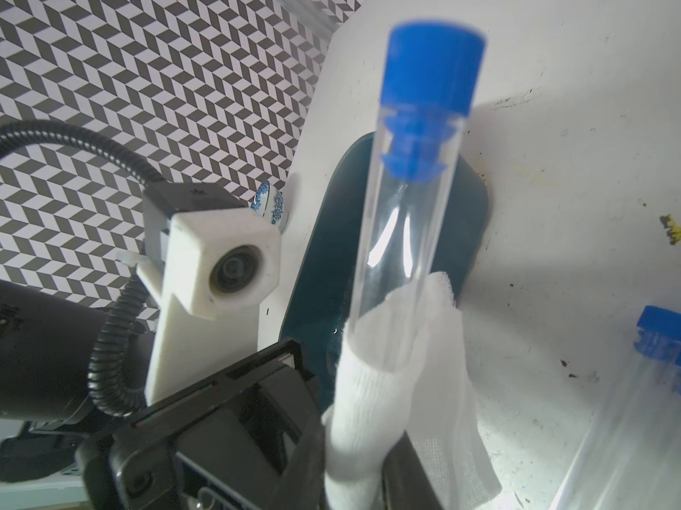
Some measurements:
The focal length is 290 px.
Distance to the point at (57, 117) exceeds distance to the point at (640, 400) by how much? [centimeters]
Something like 33.4cm.
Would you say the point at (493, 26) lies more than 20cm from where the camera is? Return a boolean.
True
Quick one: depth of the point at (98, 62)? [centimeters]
48.4cm from the camera.
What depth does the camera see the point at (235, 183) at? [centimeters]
The point at (235, 183) sits about 63.1cm away.
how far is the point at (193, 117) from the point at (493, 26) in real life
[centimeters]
Approximately 52.8cm.
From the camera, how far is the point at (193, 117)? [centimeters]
About 57.0cm from the camera.
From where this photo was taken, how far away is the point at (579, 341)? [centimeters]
Close to 15.8cm.
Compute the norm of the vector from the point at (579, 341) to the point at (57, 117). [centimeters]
I'd say 72.1cm.
